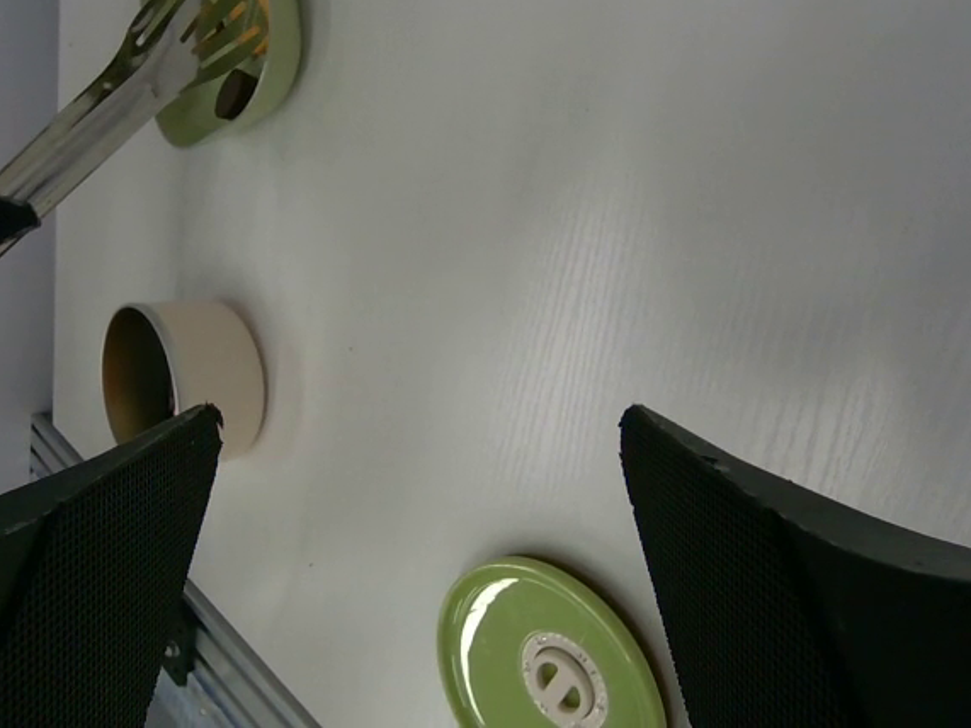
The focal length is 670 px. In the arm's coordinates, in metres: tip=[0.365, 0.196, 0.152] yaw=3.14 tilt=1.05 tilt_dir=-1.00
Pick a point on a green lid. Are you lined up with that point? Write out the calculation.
Green lid: at (531, 642)
Spot straight below the gripper: (666, 365)
Gap right in the picture ~ -0.057 m
Gap up in the picture ~ -0.128 m
Picture right, in the arm's axes = (cos(yaw), sin(yaw)) = (cos(3.14), sin(3.14)) = (-1.000, 0.002)
Picture up, in the arm's axes = (-sin(yaw), cos(yaw)) = (-0.002, -1.000)
Move = gap right * picture right + gap up * picture up = -0.057 * (-1.000, 0.002) + (-0.128) * (-0.002, -1.000) = (0.057, 0.128) m
New position = tip + move = (0.365, 0.196) + (0.057, 0.128) = (0.422, 0.324) m
Distance to move = sqrt(0.057**2 + 0.128**2) = 0.140 m
Lined up (within 0.02 m)? 0.140 >= 0.02, so no
